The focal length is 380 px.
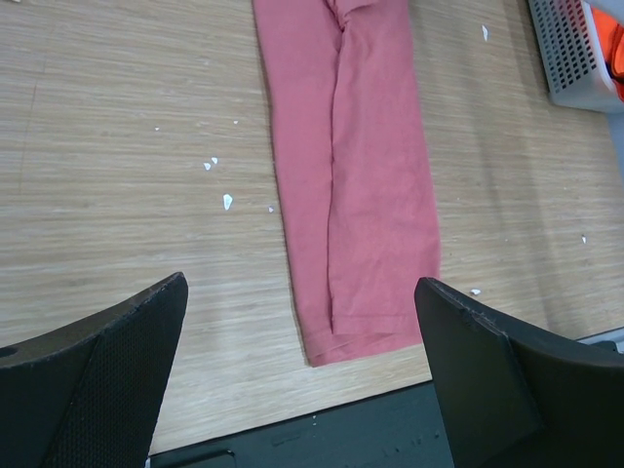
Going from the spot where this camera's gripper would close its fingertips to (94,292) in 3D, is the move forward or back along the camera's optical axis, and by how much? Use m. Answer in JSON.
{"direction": "forward", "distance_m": 0.179}

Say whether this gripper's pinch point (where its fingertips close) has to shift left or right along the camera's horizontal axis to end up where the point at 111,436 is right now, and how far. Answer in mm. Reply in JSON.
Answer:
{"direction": "left", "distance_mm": 45}

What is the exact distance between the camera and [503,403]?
0.09 meters

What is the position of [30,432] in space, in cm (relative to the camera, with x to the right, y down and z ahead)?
(-4.8, 3.3, 6.4)

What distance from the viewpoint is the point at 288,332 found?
0.40 meters

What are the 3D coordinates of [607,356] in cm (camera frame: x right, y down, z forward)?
(5.6, 2.3, 7.1)

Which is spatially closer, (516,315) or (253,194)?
(253,194)

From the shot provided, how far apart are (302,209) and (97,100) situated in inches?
8.91

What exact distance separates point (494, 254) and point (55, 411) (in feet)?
1.83

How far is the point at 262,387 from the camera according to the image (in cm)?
37.3

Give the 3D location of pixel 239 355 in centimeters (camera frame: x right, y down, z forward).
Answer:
(-7.1, 11.5, 36.9)

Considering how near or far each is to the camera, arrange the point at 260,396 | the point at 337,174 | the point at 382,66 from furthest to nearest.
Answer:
the point at 382,66
the point at 337,174
the point at 260,396

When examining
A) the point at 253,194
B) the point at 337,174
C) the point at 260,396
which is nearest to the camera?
the point at 260,396

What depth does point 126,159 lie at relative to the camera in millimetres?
359

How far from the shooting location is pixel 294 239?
41.3cm

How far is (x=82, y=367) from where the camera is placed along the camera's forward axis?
7.9 centimetres

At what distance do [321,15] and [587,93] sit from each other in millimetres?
445

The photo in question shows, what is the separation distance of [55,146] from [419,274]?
1.337 ft

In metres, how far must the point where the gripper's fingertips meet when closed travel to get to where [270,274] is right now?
0.25

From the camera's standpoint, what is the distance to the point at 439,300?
124 millimetres

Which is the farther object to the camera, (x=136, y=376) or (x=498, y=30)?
(x=498, y=30)

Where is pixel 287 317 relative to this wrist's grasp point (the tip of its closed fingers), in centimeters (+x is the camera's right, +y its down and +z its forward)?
(-2.3, 6.6, 24.8)

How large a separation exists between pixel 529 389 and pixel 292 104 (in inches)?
16.43

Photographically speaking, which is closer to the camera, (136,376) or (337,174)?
(136,376)

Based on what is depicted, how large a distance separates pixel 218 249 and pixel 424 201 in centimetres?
27.4

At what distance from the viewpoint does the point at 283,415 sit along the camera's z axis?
376 mm

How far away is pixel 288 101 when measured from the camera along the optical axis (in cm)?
44.2
